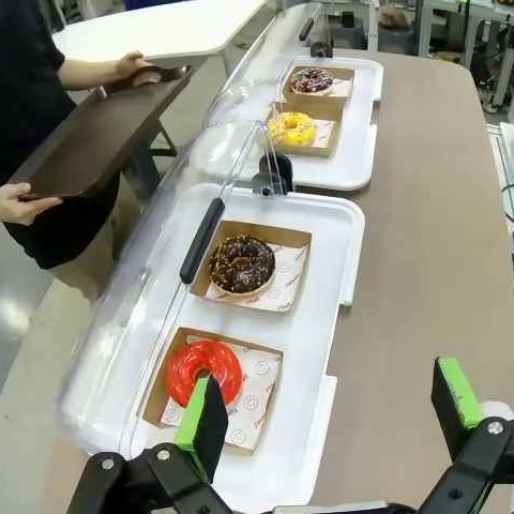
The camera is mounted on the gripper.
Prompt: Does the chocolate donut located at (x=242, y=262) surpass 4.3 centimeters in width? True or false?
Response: True.

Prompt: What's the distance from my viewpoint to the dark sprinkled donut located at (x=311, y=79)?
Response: That's 77.5 centimeters.

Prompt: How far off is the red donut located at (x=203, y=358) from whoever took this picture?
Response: The camera is 45.0 centimeters from the red donut located at (x=203, y=358).

